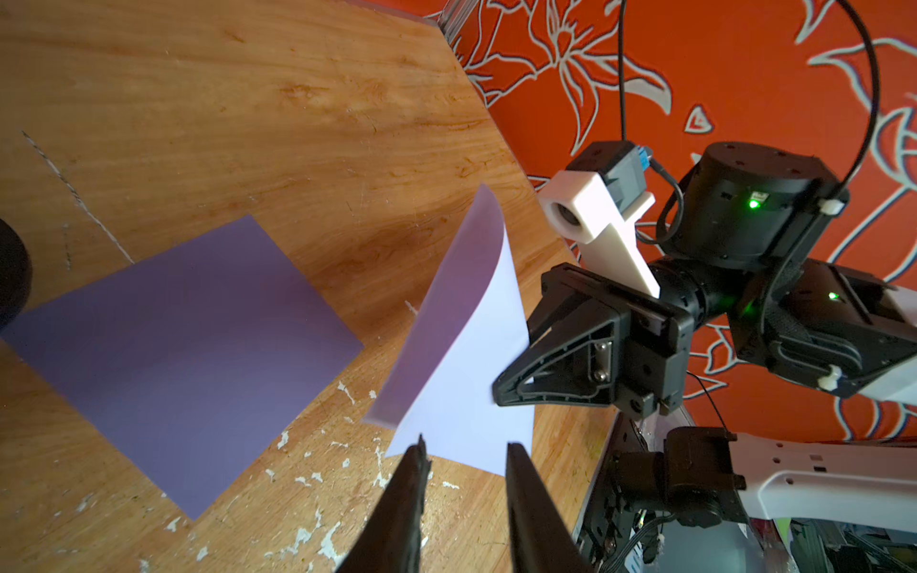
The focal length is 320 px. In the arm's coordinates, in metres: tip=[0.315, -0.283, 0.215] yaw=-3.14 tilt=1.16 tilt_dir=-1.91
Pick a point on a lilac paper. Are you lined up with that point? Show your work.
Lilac paper: at (192, 351)
Spot straight below the gripper: (294, 481)
Gap right in the image ≈ -0.085 m
Gap up in the image ≈ 0.069 m
Image right, in the arm's axes = (cos(yaw), sin(yaw)) = (cos(-3.14), sin(-3.14)) = (-1.000, -0.002)
Image up, in the arm's axes = (-sin(yaw), cos(yaw)) = (0.002, -1.000)
Move = gap right * image right + gap up * image up = -0.085 * (-1.000, -0.002) + 0.069 * (0.002, -1.000) = (0.085, -0.069) m
Goal = tip + move = (0.315, -0.283) + (0.085, -0.069) = (0.400, -0.352) m
Distance to move = sqrt(0.085^2 + (-0.069)^2) = 0.109 m
Lined up (within 0.02 m)? 0.109 >= 0.02, so no
